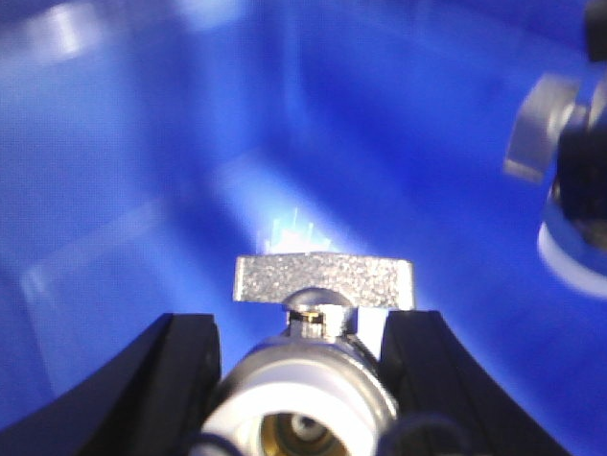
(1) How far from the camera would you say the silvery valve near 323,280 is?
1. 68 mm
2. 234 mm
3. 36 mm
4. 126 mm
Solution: 4
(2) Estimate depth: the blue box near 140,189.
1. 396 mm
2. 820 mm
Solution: 1
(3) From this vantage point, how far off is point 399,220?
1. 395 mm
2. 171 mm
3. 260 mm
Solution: 1
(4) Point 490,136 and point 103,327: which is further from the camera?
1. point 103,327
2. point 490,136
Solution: 1
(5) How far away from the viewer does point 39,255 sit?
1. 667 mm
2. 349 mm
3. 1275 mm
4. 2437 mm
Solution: 2
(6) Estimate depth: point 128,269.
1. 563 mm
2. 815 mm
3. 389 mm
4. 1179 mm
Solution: 3
